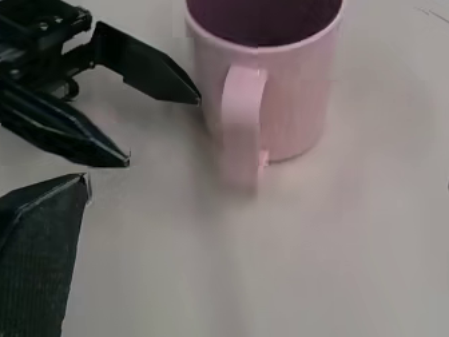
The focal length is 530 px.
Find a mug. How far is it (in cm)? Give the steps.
Position in the image: (265, 7)
Edge pixels: (195, 67), (332, 67)
Size in pixels = 332 - 195 = 137 px
Actual size ≈ 7.0 cm
Distance = focal length * actual size / size in pixels = 530 * 7.0 / 137 = 27.1 cm
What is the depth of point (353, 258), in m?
0.279
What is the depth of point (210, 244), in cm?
28.6
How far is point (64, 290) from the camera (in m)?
0.090
